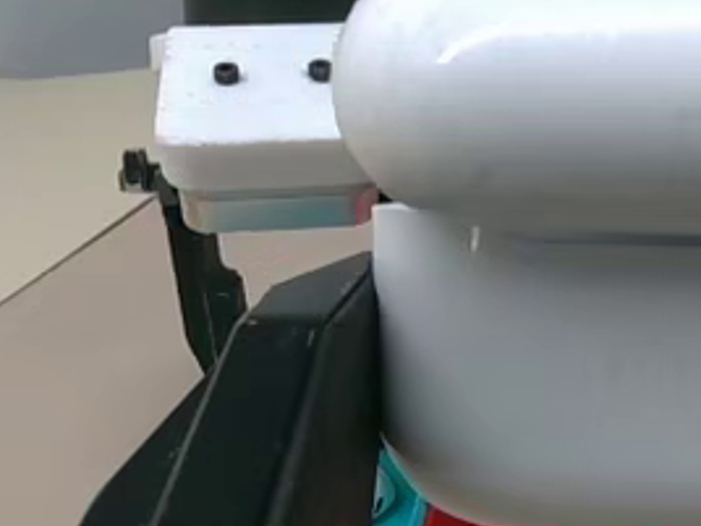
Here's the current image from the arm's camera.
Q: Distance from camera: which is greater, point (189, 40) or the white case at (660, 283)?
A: point (189, 40)
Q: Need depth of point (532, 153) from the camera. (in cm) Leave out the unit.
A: 7.2
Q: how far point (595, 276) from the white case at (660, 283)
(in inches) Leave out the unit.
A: 0.2
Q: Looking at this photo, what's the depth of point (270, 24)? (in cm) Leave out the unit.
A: 26.0
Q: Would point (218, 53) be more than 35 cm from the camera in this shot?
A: No
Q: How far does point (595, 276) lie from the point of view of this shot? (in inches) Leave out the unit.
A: 3.3
